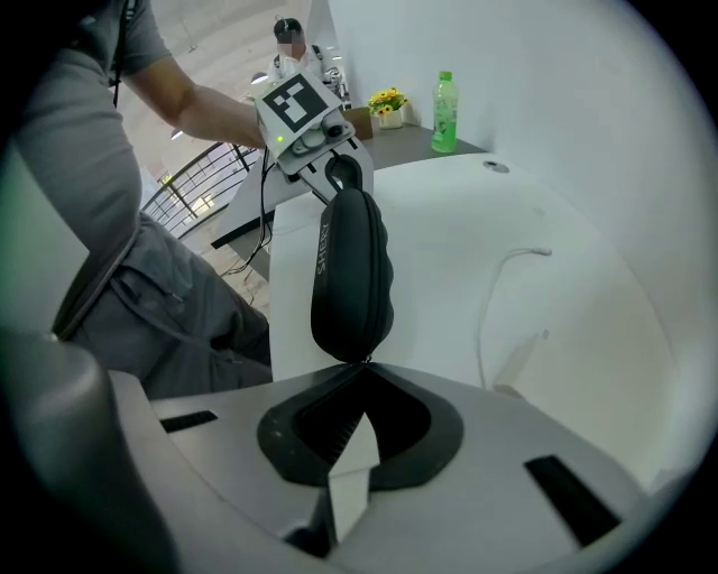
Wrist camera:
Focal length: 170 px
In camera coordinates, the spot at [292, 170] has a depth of 17.7 centimeters.
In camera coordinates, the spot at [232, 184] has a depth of 256.4 centimeters.
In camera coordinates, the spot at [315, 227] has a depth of 26.0 centimeters.
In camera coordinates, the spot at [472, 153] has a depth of 34.1 centimeters.
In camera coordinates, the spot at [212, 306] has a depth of 28.4 centimeters.
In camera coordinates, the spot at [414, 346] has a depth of 14.8 centimeters.
